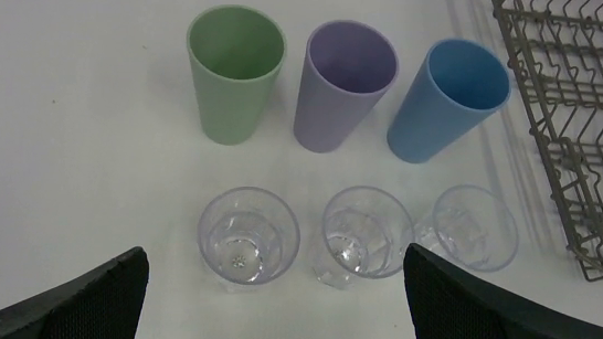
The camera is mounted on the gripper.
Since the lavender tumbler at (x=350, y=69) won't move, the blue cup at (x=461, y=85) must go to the left in the image to meet it.
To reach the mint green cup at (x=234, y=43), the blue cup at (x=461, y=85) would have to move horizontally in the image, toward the left.
